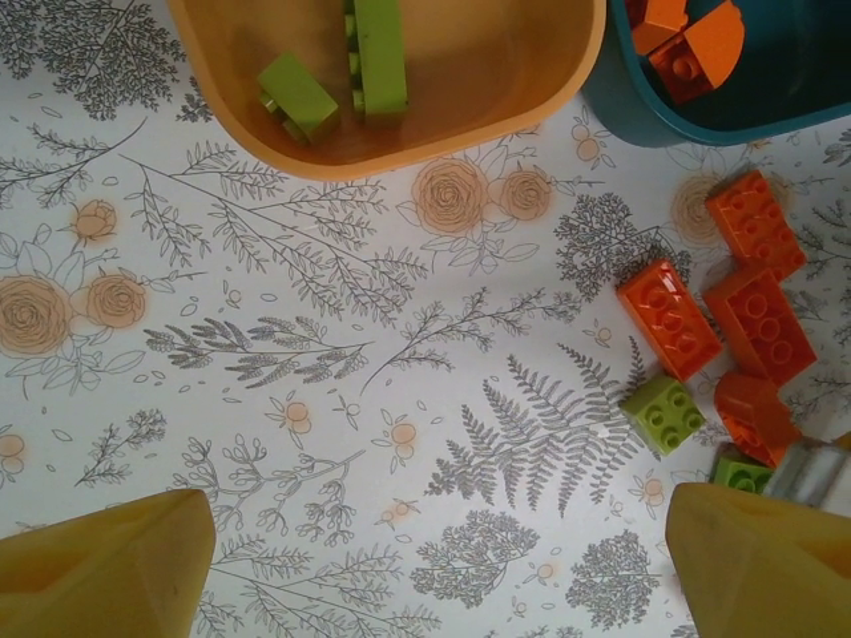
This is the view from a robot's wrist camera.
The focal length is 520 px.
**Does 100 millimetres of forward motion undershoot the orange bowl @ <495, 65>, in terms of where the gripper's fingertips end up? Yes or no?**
Yes.

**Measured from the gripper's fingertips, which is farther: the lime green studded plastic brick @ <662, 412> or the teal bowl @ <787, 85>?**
The teal bowl.

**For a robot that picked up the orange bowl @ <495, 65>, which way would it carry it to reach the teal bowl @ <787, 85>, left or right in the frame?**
Right.

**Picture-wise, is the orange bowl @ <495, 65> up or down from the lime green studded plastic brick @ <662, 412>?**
Up.

